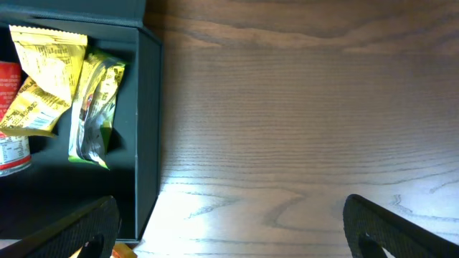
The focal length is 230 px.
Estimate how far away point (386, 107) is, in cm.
28.2
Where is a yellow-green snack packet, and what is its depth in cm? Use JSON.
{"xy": [95, 101], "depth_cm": 22.1}
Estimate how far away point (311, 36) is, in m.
0.256
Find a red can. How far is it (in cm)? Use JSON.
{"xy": [15, 150], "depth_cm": 21.3}
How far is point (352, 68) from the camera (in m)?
0.268
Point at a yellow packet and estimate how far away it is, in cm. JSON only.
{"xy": [50, 49], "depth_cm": 19.7}
